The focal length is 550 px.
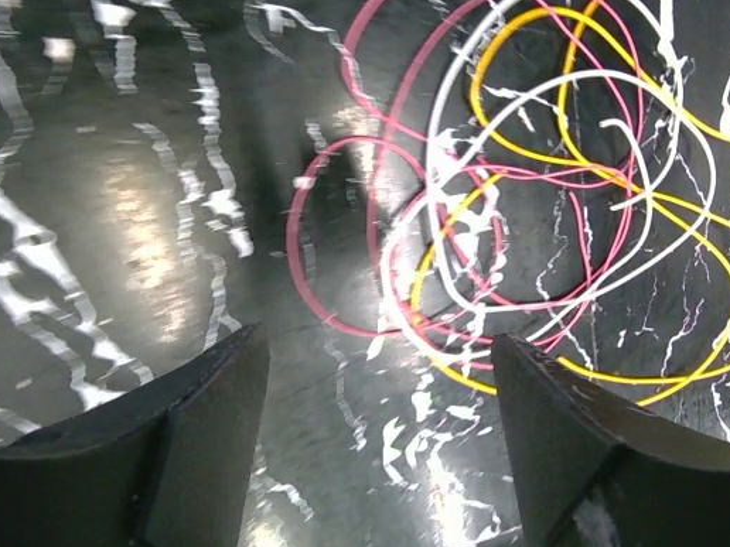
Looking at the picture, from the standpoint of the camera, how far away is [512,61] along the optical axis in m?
0.208

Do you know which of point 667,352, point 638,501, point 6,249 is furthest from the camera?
point 667,352

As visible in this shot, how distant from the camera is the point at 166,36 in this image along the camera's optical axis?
18.8 cm

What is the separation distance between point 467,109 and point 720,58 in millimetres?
113

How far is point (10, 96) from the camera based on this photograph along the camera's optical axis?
18.6 centimetres

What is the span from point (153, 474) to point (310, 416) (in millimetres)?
163

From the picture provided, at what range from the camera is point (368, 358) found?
0.235m

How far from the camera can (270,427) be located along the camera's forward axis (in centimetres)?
23.7

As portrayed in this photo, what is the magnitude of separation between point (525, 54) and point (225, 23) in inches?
4.36

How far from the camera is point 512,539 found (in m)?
0.280

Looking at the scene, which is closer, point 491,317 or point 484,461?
point 491,317

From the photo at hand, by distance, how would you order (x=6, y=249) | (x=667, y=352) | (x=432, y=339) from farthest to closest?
1. (x=667, y=352)
2. (x=432, y=339)
3. (x=6, y=249)

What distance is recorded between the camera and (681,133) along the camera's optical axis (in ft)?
0.748

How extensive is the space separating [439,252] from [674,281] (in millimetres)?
117

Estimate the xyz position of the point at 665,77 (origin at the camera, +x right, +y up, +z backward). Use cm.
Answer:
(12.4, 8.1, -22.0)

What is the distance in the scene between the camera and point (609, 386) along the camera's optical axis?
26.0cm

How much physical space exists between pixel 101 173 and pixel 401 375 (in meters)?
0.141

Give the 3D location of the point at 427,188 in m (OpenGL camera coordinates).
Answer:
(0.025, 0.033, -0.214)

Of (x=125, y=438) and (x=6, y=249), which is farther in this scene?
(x=6, y=249)

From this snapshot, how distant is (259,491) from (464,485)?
0.096 metres

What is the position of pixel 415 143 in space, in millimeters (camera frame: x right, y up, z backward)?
(20, 50, -211)

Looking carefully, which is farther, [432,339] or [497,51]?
[432,339]

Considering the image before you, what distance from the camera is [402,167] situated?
0.700 feet
